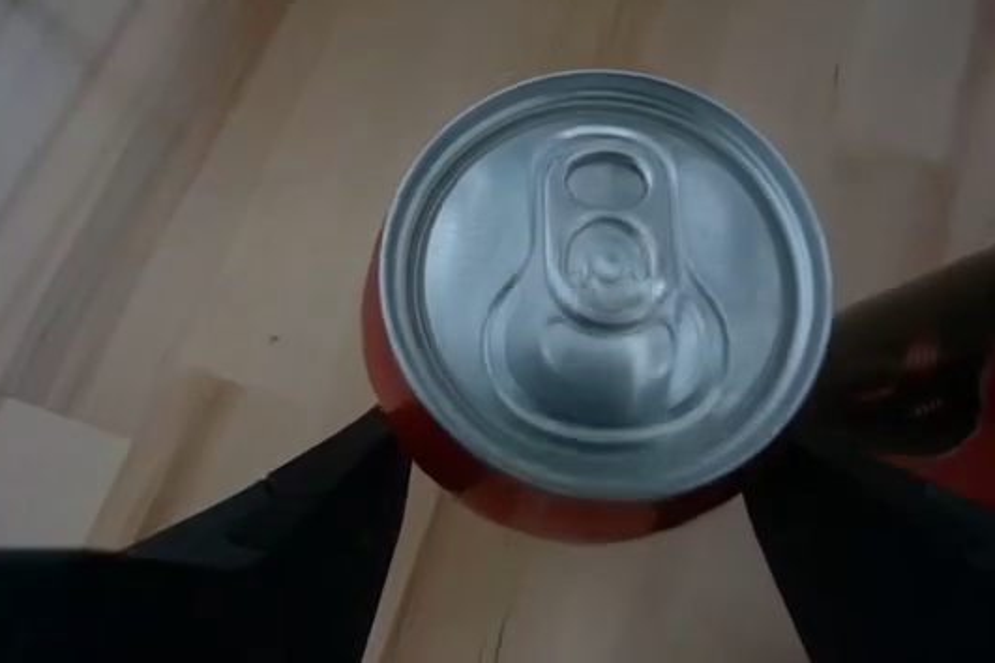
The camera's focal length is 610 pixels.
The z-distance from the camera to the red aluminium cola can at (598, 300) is 7.6cm.
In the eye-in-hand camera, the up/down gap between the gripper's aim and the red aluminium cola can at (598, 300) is 3.3cm up.
